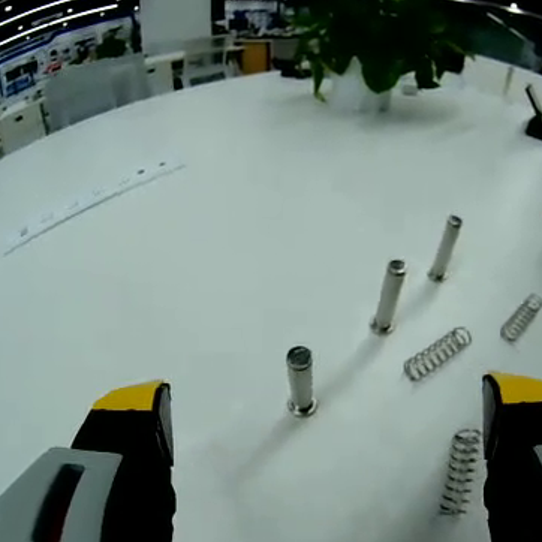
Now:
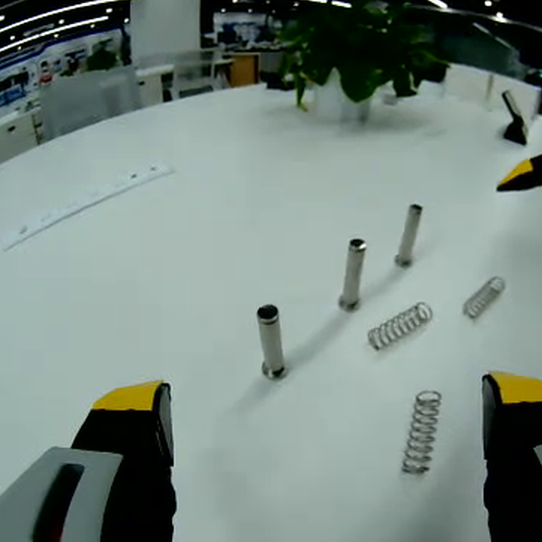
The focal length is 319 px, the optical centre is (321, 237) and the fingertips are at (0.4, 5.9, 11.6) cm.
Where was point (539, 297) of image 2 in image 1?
out of view
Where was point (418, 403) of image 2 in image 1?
[457, 441]
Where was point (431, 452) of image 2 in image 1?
[469, 494]
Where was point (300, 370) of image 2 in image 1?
[330, 404]
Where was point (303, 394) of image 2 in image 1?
[333, 431]
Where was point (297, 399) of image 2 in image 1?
[327, 437]
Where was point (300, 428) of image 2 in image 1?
[331, 470]
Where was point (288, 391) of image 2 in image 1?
[317, 429]
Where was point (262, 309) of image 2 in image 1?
[293, 351]
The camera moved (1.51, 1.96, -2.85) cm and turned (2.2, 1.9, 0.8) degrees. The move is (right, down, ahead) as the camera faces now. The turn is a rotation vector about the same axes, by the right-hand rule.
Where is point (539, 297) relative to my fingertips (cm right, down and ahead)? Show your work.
Same point in image 1: out of view, so can't triangulate
Estimated depth ≈ 25.4 cm
Right of the camera ≈ 21.2 cm
Down from the camera ≈ 5.8 cm
Offset = (right, down, depth) − fingertips = (21.2, 5.8, 25.4) − (0.4, 5.9, 11.6) = (20.8, -0.1, 13.8) cm
Would the fingertips close on that exact spot? no
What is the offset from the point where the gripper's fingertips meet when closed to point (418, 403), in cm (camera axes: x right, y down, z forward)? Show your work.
Same point in image 1: (457, 441)
Lens distortion: too large to triangulate
Estimated depth ≈ 17.5 cm
Right of the camera ≈ 6.1 cm
Down from the camera ≈ 10.5 cm
Offset = (right, down, depth) − fingertips = (6.1, 10.5, 17.5) − (0.4, 5.9, 11.6) = (5.7, 4.6, 5.9) cm
Would the fingertips close on that exact spot? no
